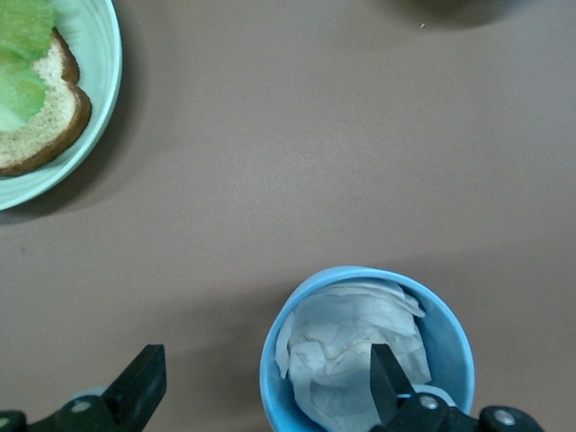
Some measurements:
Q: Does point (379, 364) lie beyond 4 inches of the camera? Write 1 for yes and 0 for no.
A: 1
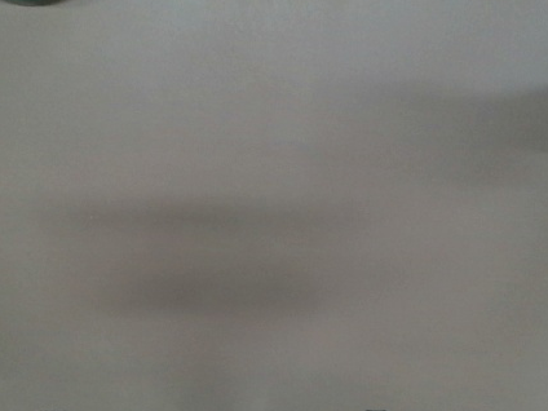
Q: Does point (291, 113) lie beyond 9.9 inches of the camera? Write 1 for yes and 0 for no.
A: 1
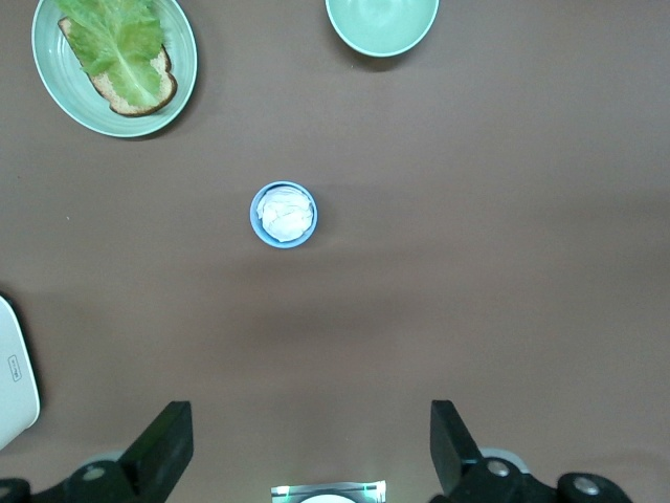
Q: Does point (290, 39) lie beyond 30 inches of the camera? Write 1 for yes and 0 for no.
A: 0
